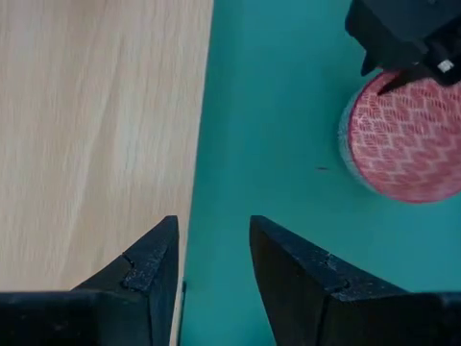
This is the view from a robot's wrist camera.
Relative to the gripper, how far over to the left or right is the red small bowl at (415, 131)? Right: 19.2 cm.
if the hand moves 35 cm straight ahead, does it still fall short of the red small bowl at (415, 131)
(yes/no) No.
